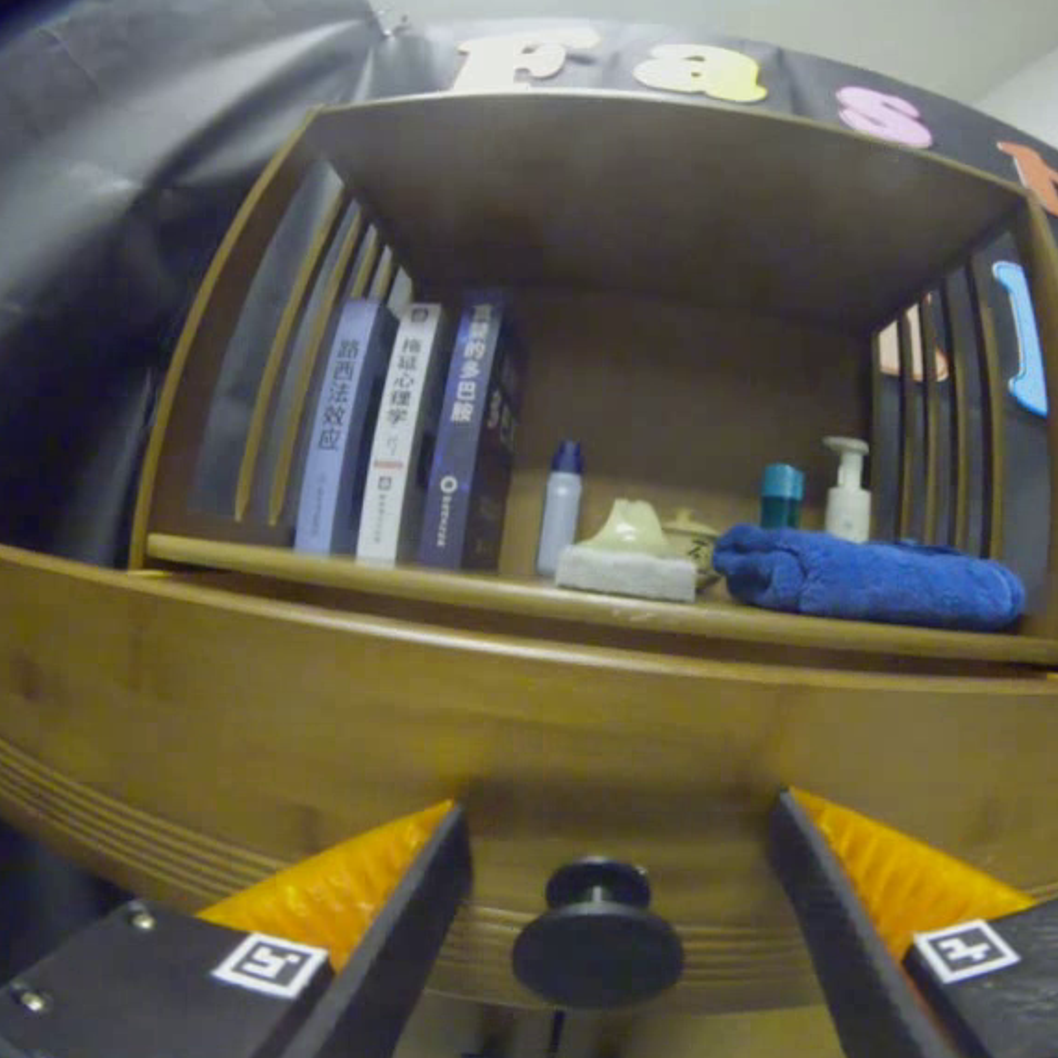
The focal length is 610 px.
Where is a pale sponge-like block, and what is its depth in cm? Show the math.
Pixel: (597, 571)
Endpoints: (559, 564), (695, 582)
Apparent size = sqrt((695 - 559)**2 + (582 - 564)**2) = 137 px
True size ~ 6.8 cm
Distance = focal length * true size / apparent size = 610 * 6.8 / 137 = 30.3 cm
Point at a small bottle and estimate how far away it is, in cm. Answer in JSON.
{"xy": [566, 482], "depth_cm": 52.6}
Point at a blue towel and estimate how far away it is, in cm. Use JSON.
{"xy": [795, 571], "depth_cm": 32.8}
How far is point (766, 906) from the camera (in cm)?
15.4
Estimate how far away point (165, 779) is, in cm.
14.9
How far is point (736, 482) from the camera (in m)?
0.629
